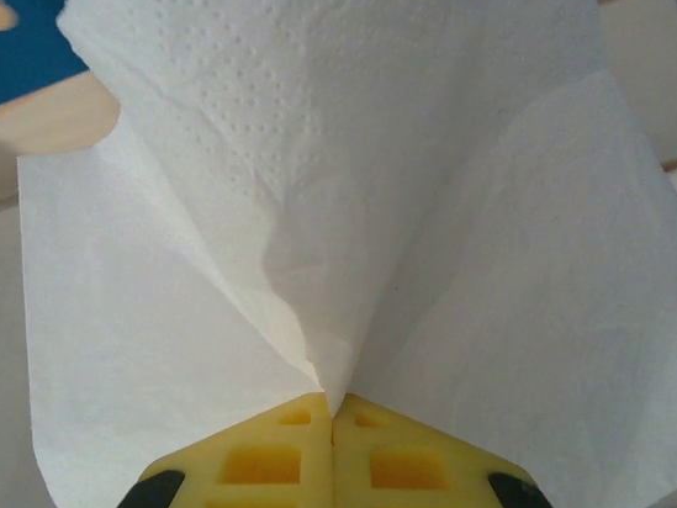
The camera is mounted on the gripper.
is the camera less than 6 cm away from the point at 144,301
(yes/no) No.
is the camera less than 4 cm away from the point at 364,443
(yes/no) No.
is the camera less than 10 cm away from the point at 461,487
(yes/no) Yes.
